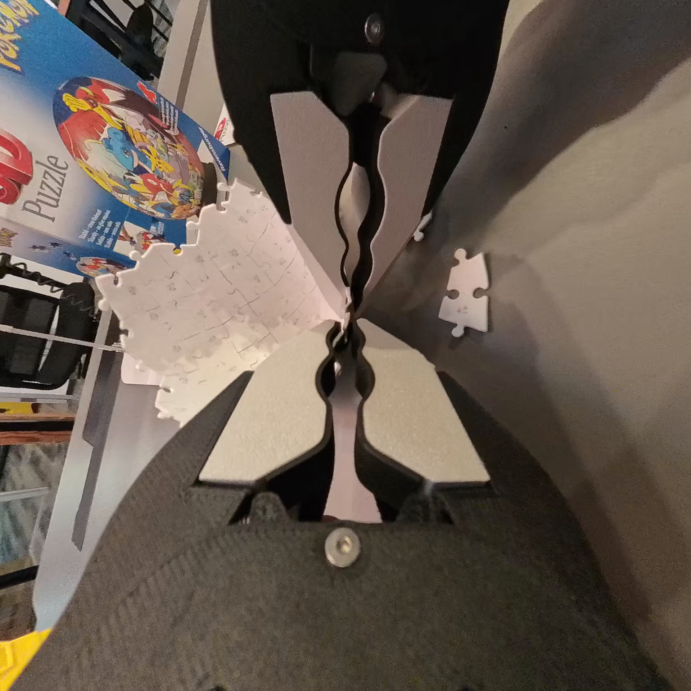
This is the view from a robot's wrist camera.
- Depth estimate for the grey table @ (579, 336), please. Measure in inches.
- 5 in
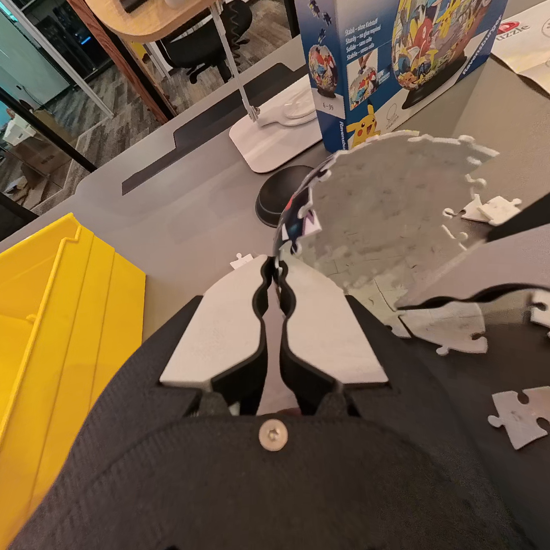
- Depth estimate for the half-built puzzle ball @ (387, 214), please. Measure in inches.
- 6 in
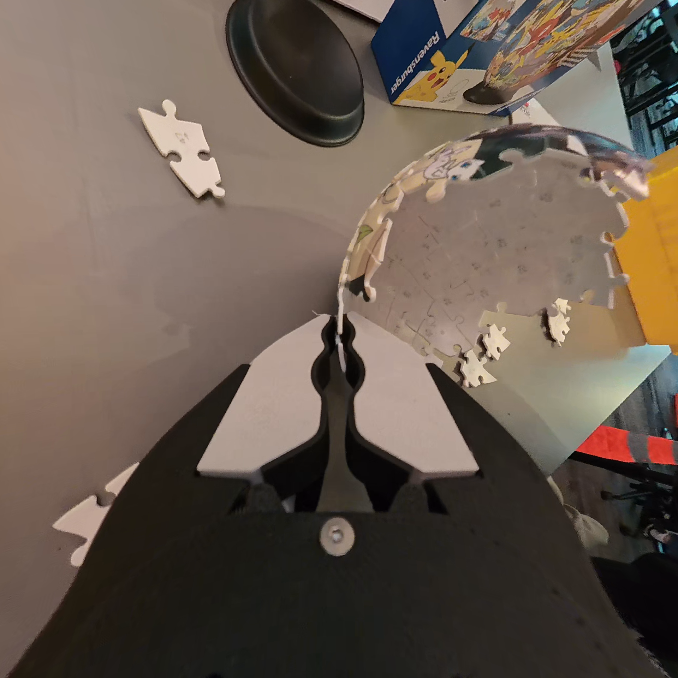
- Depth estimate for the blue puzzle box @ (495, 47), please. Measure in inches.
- 8 in
